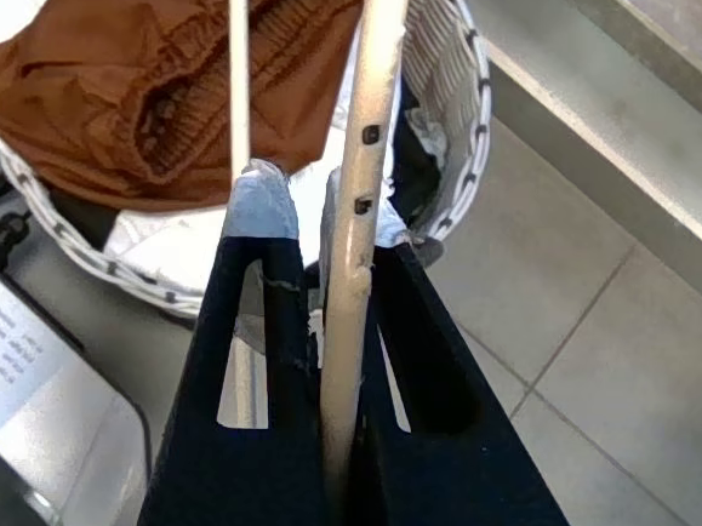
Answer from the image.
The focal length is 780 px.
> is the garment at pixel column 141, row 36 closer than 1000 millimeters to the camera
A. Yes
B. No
A.
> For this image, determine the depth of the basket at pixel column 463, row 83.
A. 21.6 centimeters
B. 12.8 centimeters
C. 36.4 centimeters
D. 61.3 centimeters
D.
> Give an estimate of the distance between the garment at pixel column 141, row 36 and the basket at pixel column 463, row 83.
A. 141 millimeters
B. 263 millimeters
B.
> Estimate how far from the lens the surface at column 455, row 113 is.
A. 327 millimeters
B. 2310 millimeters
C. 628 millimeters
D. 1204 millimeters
C.
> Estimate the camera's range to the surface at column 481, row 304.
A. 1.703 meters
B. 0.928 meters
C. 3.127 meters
B.
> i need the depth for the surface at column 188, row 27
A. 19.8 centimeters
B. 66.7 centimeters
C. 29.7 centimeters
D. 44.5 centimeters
D.
